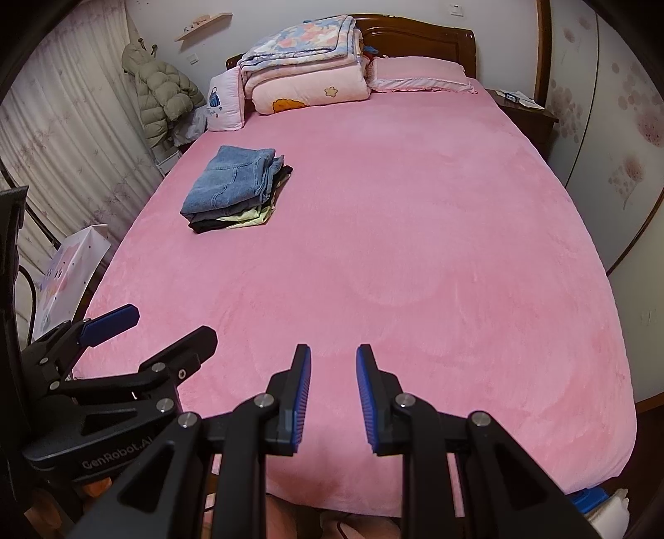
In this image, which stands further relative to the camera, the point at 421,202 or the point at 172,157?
the point at 172,157

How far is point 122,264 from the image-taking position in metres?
0.758

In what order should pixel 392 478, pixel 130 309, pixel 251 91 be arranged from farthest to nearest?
pixel 251 91 > pixel 392 478 > pixel 130 309

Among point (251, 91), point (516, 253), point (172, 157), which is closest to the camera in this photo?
point (516, 253)

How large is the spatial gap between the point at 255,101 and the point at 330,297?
4.301 ft

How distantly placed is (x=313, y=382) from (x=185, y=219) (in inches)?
29.31

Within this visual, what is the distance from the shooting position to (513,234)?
0.500 meters

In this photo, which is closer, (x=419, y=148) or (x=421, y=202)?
(x=421, y=202)

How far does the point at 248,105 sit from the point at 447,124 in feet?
3.755

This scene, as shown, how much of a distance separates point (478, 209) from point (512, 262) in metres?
0.178

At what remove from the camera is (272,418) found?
0.073 metres

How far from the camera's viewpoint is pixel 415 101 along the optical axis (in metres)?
1.004

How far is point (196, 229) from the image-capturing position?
2.331ft

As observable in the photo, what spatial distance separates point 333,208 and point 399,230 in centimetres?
18.8

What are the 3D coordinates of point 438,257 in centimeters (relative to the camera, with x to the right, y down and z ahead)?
(22.0, -5.9, 50.2)

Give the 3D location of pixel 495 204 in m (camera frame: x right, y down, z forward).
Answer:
(0.435, -0.220, 0.559)

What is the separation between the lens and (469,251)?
49.7 cm

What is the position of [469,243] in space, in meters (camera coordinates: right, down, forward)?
(0.305, -0.096, 0.510)

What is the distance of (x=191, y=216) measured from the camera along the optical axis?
0.676m

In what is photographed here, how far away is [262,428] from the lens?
0.219 feet

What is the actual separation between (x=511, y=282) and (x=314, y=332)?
41.8 cm

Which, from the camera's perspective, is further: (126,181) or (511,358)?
(126,181)

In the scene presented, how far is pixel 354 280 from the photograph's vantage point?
1.671 ft
